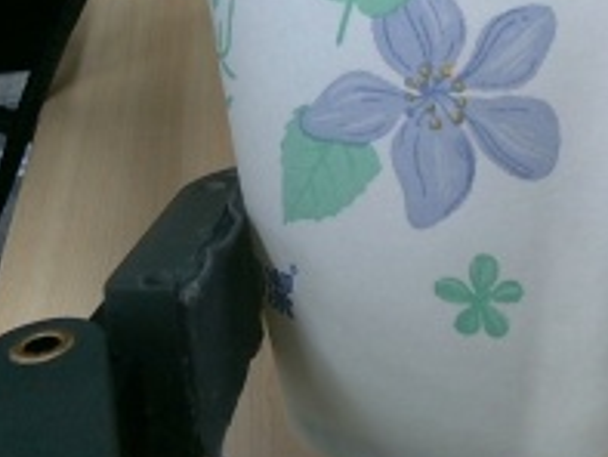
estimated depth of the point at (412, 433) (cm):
8.0
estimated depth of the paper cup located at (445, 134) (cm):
6.5
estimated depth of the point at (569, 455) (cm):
7.9
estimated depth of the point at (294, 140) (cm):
7.2
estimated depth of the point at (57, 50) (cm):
38.0
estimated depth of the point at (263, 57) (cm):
7.0
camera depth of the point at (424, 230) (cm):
6.9
